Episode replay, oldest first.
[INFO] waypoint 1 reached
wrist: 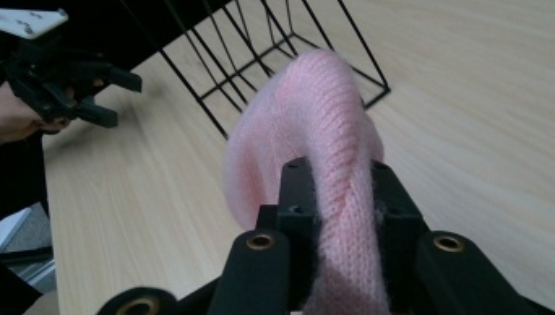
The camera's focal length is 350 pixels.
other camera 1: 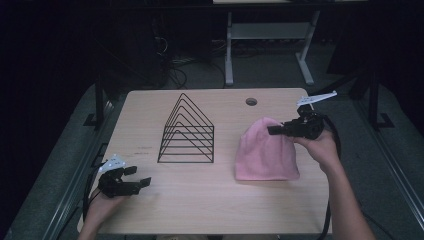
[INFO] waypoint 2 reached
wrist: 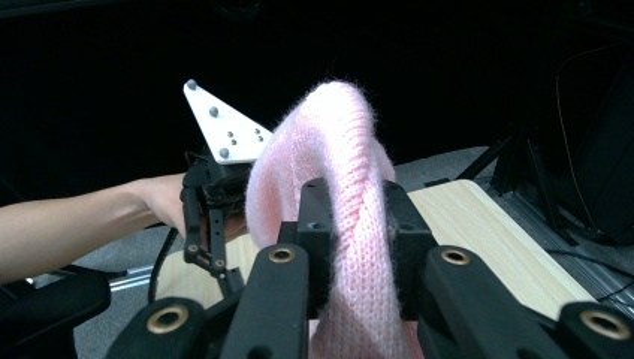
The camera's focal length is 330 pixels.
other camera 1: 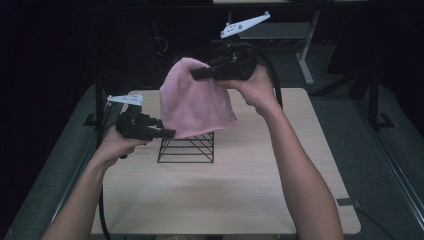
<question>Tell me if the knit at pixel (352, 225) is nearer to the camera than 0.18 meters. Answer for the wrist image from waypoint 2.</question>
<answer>Yes</answer>
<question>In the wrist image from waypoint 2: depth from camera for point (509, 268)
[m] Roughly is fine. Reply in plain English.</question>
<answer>About 0.48 meters.</answer>
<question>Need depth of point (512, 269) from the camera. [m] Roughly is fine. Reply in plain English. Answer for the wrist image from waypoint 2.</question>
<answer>That's 0.48 meters.</answer>
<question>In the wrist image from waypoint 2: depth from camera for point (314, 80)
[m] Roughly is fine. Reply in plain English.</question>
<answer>Roughly 1.11 meters from the viewpoint.</answer>
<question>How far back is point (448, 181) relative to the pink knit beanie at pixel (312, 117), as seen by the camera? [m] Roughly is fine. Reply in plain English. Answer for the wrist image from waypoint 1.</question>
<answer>Point (448, 181) sits 0.17 meters further back.</answer>
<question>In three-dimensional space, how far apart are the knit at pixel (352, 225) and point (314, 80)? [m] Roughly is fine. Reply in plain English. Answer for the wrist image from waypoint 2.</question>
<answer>They're about 1.08 meters apart.</answer>
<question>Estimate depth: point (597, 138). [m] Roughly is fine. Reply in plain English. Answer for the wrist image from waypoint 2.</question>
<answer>Somewhere near 1.17 meters.</answer>
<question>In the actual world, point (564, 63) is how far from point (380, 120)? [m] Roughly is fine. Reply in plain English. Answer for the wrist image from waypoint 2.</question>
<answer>Around 0.69 meters, point to point.</answer>
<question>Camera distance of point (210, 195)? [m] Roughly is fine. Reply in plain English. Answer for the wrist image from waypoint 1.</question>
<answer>Maybe 0.36 meters.</answer>
